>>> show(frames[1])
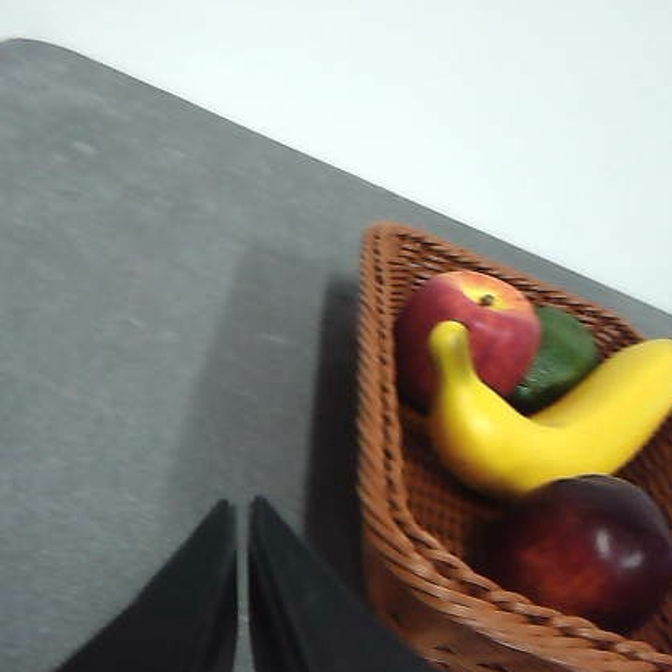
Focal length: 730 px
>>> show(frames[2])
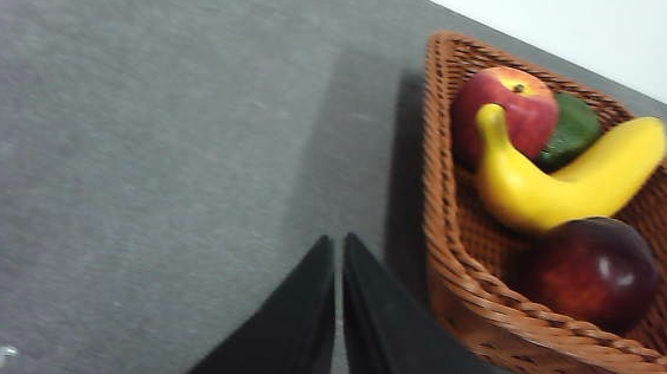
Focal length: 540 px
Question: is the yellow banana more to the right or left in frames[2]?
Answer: Right.

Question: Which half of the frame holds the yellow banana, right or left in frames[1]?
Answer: Right.

